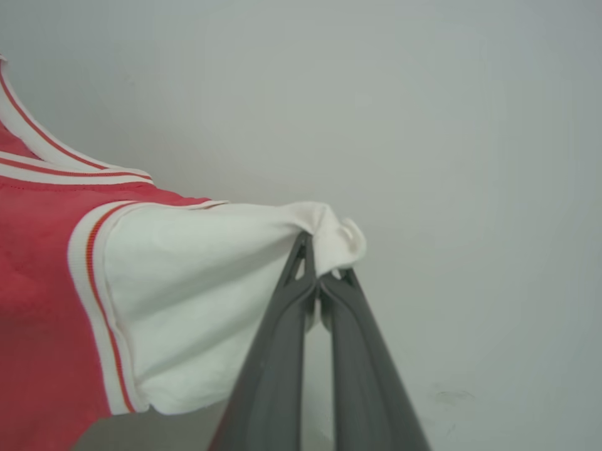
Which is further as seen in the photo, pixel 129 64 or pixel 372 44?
pixel 129 64

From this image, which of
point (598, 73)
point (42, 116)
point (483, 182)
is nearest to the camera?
point (598, 73)

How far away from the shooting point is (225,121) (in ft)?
1.410

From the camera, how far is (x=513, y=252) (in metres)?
0.422

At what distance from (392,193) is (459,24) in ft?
0.683

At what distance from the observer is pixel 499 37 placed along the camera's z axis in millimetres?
304

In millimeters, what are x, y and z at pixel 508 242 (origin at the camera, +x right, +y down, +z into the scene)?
(295, 24, 420)

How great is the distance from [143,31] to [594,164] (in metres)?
0.585

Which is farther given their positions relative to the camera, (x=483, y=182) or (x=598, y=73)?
(x=483, y=182)

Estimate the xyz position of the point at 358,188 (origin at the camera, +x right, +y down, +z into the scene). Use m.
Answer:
(0.081, -0.053, 0.431)

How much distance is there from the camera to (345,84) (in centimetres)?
37.4

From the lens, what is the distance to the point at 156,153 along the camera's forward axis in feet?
1.559

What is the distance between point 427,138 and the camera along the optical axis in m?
0.379

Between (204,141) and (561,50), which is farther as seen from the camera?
(204,141)

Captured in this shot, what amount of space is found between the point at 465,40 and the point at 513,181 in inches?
7.46

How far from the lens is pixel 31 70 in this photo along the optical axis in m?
0.460

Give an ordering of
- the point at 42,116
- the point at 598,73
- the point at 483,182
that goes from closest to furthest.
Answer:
1. the point at 598,73
2. the point at 483,182
3. the point at 42,116

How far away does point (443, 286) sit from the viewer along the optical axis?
46.8cm

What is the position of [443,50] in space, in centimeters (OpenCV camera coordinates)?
(15.6, -19.2, 32.3)

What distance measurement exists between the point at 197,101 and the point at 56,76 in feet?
0.756

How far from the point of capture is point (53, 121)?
0.490 metres

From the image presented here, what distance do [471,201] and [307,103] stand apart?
0.845 ft

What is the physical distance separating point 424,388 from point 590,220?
0.371 meters
